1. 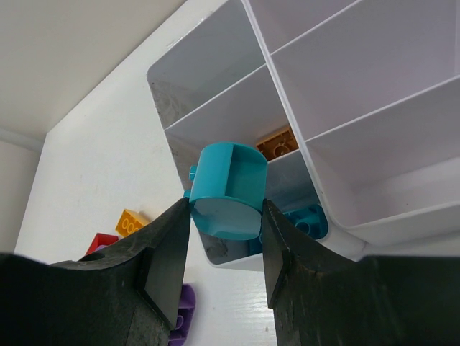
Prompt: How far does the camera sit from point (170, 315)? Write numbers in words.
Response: Ten centimetres.

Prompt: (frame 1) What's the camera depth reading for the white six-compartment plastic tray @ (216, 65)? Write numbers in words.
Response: Twenty-two centimetres.

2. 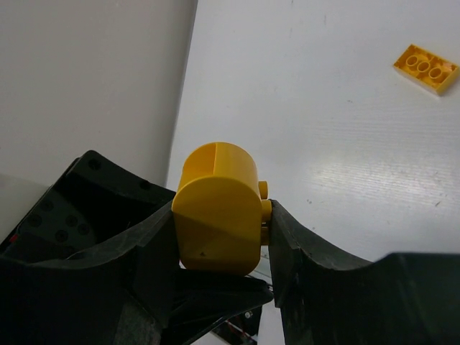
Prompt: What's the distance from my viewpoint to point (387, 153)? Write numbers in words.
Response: Thirty-seven centimetres.

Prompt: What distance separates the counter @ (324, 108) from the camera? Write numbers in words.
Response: Forty-four centimetres.

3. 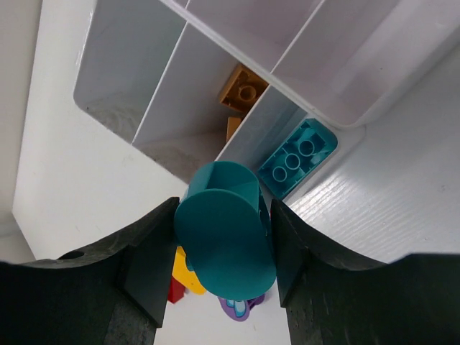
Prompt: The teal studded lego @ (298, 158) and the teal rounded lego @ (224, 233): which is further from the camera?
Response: The teal studded lego.

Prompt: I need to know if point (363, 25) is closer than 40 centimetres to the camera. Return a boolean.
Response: True

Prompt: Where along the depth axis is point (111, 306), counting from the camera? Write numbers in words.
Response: Seven centimetres.

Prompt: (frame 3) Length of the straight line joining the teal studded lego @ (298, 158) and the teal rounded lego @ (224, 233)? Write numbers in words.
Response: Twelve centimetres.

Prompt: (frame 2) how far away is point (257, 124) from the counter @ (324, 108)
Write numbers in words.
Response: Thirteen centimetres.

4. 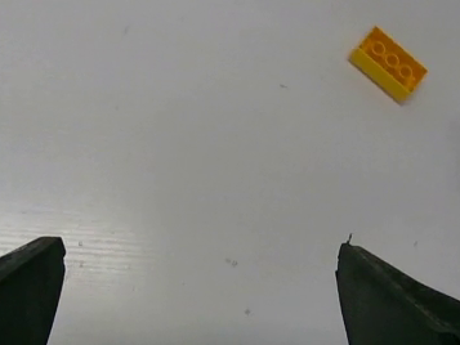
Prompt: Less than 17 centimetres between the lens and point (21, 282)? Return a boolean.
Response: True

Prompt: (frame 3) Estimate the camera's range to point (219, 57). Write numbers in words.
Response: Nineteen centimetres.

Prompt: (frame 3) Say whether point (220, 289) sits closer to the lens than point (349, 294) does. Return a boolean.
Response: False

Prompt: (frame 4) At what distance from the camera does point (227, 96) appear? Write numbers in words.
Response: Forty-three centimetres.

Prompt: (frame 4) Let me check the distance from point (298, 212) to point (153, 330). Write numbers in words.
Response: Fifteen centimetres.

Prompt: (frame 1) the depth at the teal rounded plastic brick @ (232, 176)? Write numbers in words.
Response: Fourteen centimetres.

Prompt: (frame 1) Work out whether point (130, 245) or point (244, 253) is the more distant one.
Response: Point (244, 253).

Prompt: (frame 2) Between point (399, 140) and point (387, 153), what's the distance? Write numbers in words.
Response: Two centimetres.

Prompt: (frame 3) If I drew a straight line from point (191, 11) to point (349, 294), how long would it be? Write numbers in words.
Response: Fifteen centimetres.

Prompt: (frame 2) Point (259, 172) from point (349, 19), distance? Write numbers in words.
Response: Twenty-eight centimetres.

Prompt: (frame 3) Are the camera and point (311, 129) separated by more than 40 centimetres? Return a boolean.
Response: False

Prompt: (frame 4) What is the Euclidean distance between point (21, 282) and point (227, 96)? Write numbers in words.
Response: Thirty-three centimetres.

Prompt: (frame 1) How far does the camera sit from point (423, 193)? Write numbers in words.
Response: Nineteen centimetres.

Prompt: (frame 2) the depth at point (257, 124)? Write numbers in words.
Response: Fifty-two centimetres.

